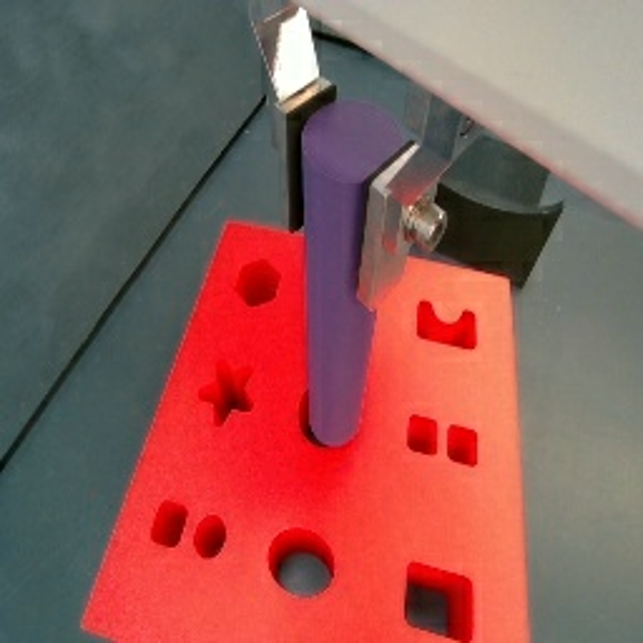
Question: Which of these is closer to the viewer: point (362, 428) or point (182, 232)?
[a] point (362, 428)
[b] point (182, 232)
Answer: a

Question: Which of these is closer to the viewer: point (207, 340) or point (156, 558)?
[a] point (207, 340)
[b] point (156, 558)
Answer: b

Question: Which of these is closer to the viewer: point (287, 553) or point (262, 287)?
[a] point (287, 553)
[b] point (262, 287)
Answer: a

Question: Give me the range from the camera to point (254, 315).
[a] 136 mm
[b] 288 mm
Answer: b

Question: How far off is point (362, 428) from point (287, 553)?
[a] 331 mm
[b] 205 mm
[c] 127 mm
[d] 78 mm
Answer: d

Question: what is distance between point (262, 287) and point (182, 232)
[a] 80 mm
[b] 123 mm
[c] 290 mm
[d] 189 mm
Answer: b

